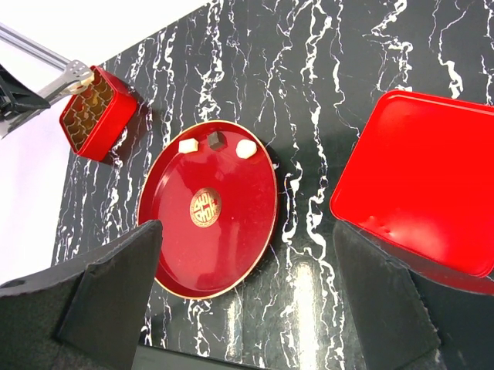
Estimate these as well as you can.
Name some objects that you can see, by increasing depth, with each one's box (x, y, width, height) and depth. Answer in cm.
1. red rectangular tray: [330, 91, 164, 186]; 36.2 cm
2. white block: [236, 140, 21, 19]; 48.5 cm
3. round red tray: [138, 121, 140, 178]; 51.3 cm
4. dark brown block: [208, 131, 18, 19]; 52.8 cm
5. white block: [178, 138, 20, 15]; 56.2 cm
6. red box: [59, 66, 78, 95]; 74.5 cm

